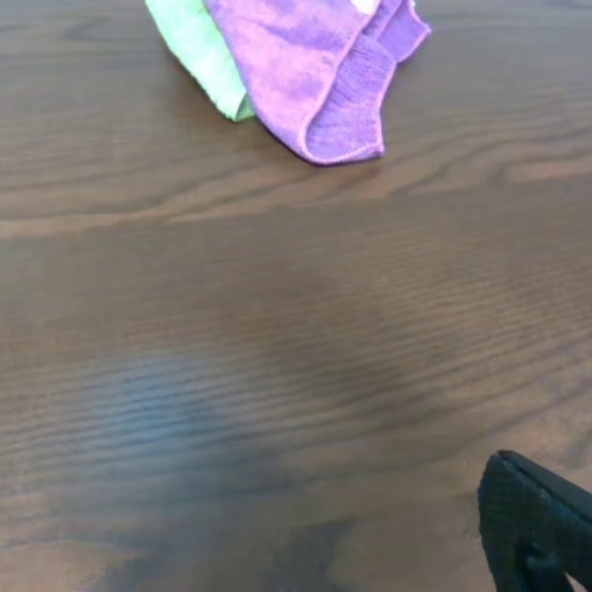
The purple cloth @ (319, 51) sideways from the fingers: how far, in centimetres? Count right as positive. 6.9
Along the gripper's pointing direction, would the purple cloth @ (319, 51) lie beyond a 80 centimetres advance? no
